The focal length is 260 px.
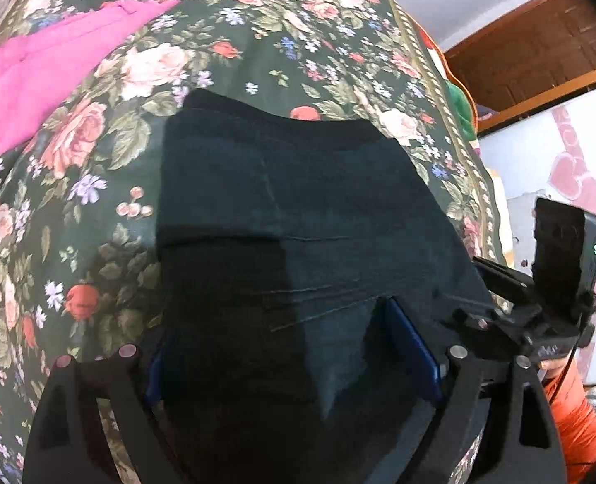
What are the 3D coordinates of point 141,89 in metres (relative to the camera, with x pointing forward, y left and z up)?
(0.122, 0.103, 0.100)

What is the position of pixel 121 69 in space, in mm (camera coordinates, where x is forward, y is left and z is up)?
(118, 129, 124)

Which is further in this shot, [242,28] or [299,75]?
[299,75]

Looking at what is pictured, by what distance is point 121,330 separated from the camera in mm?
89

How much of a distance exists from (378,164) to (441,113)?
9.09 inches

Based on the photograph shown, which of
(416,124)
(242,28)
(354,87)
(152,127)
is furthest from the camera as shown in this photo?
(416,124)

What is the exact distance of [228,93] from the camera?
153 millimetres

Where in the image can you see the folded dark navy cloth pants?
(293, 212)

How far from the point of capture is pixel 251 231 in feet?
0.352

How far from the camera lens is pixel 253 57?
0.533ft

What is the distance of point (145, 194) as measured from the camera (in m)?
0.112

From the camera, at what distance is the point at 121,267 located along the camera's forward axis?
9.7 centimetres

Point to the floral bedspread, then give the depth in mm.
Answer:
(85,171), 101 mm

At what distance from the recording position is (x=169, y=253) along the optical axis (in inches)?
4.03

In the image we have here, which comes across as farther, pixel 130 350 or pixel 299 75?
pixel 299 75

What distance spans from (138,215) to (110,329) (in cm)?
5.7

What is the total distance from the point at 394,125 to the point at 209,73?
0.678 ft

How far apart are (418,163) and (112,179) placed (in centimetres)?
27.6

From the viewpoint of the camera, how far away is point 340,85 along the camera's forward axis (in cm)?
21.6
